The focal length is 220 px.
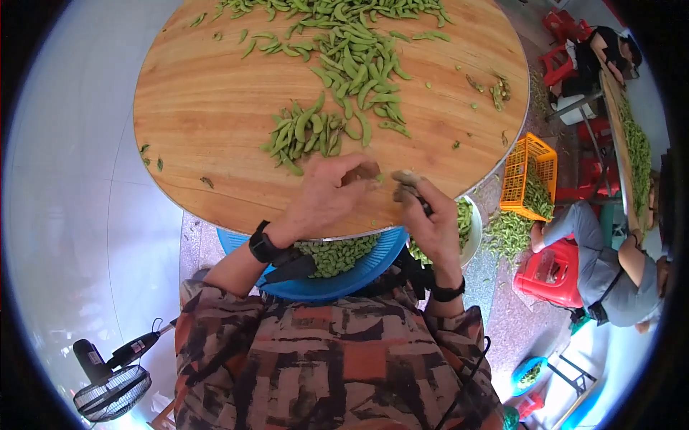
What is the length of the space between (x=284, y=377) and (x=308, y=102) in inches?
15.49

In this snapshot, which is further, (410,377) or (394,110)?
(394,110)

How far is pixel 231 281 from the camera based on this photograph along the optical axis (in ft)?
0.882

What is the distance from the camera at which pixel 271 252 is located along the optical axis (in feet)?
0.874

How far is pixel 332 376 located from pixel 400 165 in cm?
31.2

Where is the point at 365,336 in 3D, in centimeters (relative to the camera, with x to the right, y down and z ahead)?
(3.2, 17.2, 25.0)

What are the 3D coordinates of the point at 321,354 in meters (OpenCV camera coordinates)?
(-0.023, 0.178, 0.220)

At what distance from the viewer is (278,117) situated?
34.4 centimetres

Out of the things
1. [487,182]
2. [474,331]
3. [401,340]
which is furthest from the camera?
[487,182]

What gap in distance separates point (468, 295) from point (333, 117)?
4.065 feet

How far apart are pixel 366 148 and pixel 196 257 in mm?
1313

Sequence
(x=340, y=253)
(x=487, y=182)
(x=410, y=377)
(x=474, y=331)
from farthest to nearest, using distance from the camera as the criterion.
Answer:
1. (x=487, y=182)
2. (x=340, y=253)
3. (x=474, y=331)
4. (x=410, y=377)

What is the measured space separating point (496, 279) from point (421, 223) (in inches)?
49.06

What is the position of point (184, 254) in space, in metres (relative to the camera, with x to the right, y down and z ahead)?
(-1.022, 0.319, 1.147)

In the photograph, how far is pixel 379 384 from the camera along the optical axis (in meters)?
0.177

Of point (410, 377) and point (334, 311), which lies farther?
point (334, 311)

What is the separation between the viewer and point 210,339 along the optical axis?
0.664ft

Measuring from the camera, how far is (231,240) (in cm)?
40.2

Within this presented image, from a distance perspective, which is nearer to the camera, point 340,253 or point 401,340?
point 401,340

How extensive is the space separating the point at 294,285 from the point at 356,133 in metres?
0.304

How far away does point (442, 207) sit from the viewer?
24.7 centimetres

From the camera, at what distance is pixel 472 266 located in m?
1.045

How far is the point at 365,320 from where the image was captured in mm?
280
